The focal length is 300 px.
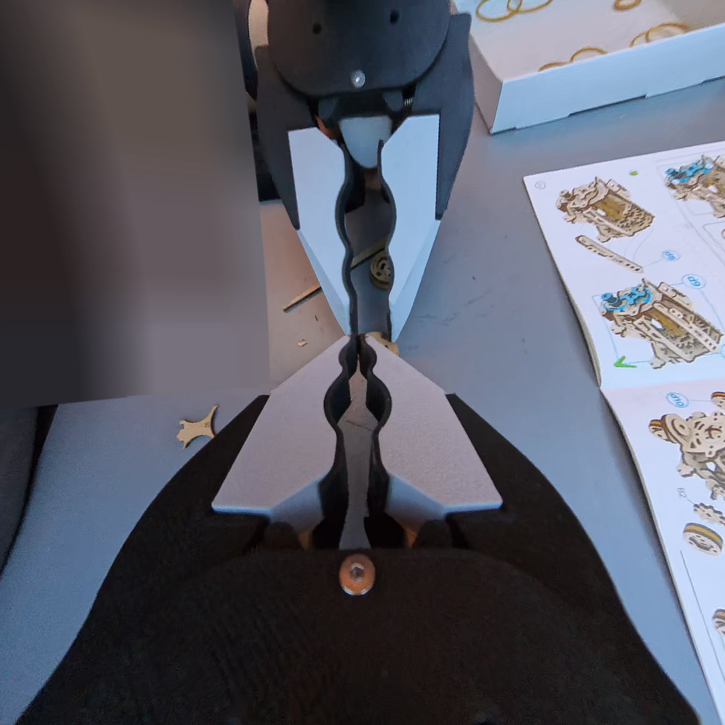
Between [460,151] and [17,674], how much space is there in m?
0.33

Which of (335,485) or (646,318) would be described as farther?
(646,318)

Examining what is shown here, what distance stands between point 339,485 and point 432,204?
0.413ft

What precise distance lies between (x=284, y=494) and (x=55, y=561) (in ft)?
0.66

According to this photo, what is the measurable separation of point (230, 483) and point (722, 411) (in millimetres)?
211

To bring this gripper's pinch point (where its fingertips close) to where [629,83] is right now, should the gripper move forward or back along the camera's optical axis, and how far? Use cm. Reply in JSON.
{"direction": "forward", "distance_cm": 5.7}

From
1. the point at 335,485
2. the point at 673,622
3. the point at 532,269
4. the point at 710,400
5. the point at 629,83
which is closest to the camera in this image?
the point at 335,485

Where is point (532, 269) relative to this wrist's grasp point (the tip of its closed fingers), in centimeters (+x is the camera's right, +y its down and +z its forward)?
(10.7, -4.4, 3.4)

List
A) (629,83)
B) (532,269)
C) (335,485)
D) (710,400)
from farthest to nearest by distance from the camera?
(629,83) > (532,269) > (710,400) > (335,485)

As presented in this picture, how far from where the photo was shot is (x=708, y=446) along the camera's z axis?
0.14m

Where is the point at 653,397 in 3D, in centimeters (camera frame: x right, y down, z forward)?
(14.3, 1.7, 15.0)

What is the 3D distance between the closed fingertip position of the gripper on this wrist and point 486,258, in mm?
106

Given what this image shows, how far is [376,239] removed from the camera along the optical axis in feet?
0.70

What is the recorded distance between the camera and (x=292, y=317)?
20.1 centimetres

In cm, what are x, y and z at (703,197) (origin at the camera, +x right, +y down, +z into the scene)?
(20.8, -10.0, 18.5)

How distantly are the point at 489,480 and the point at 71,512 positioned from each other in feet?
0.76

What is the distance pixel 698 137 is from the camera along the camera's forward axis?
0.20m

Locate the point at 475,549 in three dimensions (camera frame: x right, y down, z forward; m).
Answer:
(0.021, 0.035, 0.057)

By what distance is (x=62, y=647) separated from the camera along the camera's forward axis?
5.96 inches

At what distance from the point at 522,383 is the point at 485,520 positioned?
121 mm

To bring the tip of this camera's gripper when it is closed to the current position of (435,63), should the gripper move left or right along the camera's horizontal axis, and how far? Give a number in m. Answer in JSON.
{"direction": "right", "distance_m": 0.031}

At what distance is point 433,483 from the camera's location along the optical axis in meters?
0.07

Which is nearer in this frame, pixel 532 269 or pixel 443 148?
pixel 443 148

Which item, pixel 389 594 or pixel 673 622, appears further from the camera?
pixel 673 622

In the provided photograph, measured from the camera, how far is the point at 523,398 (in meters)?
0.16

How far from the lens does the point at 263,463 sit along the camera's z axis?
0.07m

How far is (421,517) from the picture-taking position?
67mm
